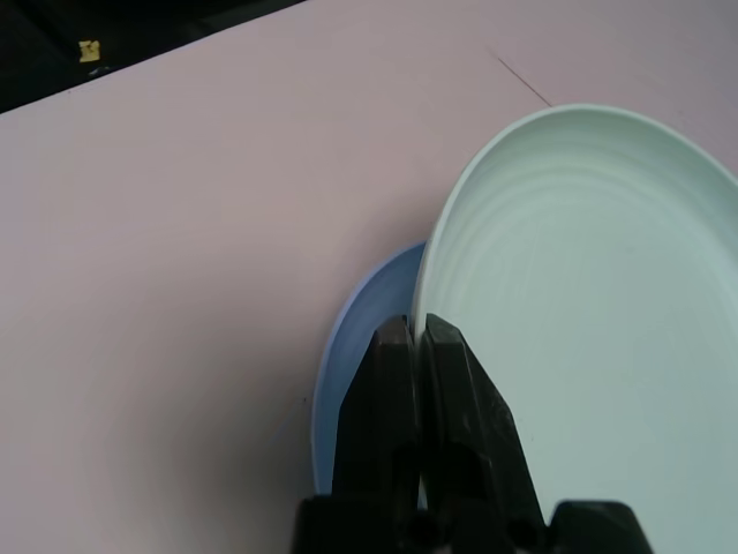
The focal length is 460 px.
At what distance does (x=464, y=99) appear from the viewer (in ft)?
1.066

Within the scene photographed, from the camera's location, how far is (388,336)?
104 mm

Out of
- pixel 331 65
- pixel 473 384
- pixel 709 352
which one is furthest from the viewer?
pixel 331 65

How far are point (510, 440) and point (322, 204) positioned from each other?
7.08 inches

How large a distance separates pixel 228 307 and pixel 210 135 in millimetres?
96

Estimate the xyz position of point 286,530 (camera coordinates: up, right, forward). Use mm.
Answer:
(-91, -30, 165)

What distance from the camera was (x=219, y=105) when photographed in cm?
24.3

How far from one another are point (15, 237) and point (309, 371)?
0.129 m

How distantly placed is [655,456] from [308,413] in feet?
0.422

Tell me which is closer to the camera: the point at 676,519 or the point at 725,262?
the point at 676,519

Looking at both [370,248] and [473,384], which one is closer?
[473,384]

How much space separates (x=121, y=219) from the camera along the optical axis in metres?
0.195

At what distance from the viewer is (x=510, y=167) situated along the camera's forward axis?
153 millimetres

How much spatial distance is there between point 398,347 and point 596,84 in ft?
1.365

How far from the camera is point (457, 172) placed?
286mm

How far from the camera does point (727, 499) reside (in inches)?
6.09

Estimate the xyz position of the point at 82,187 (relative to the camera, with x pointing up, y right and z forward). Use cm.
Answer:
(4.1, -12.5, 19.6)

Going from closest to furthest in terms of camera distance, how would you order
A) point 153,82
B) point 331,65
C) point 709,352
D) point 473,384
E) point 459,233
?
point 473,384, point 459,233, point 709,352, point 153,82, point 331,65

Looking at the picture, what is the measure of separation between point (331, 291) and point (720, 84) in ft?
1.847

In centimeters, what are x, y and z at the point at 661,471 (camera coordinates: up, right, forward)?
(-6.5, 10.1, 15.5)

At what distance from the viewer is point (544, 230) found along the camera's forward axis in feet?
0.531

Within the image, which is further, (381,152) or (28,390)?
(381,152)

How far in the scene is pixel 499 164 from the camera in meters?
0.151
